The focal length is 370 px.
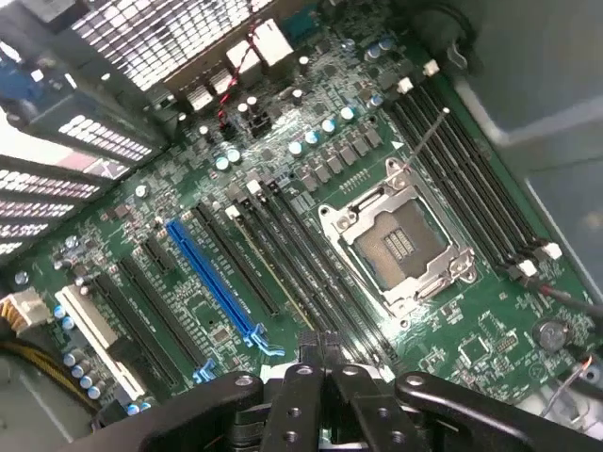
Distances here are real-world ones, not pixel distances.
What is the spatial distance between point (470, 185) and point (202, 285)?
0.20 meters

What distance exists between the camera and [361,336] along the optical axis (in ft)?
0.83

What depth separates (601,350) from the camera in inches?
10.14

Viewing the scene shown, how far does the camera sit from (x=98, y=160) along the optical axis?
204 millimetres

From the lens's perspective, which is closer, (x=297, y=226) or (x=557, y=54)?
(x=557, y=54)

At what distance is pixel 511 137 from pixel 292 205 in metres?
0.15

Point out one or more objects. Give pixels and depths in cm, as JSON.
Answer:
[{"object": "ram", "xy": [278, 277], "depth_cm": 25.1}, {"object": "socket", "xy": [401, 239], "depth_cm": 25.1}]

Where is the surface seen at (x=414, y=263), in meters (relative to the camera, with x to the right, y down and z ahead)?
(0.077, 0.022, 0.251)

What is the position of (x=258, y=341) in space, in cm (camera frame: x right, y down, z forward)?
(-2.7, 7.2, 24.0)

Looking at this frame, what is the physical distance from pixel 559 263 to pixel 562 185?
0.216 feet

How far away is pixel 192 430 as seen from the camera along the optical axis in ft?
0.28

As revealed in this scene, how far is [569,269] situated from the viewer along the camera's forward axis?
10.13 inches

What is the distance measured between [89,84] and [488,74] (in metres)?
0.22

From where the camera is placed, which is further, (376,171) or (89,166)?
(376,171)

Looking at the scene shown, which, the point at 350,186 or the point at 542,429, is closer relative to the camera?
the point at 542,429

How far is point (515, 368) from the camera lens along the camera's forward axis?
0.26 metres

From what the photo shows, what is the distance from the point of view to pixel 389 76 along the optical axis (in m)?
0.24

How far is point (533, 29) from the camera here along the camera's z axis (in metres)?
0.17
